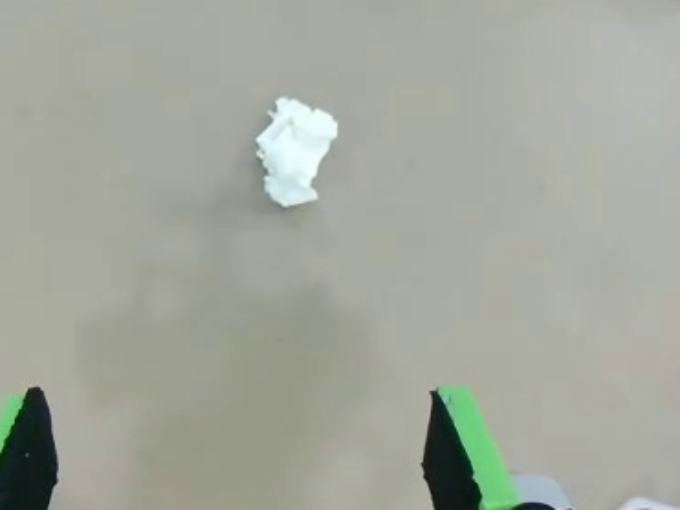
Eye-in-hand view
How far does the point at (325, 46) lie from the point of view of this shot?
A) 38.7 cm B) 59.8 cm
A)

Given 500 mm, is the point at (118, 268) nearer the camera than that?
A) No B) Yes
B)

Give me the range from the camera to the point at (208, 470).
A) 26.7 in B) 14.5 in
B)

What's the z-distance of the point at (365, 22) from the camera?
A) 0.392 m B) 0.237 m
A)

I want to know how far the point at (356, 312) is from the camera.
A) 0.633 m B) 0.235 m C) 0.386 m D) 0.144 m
C)

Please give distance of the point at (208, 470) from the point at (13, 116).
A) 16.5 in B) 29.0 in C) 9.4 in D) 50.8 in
C)

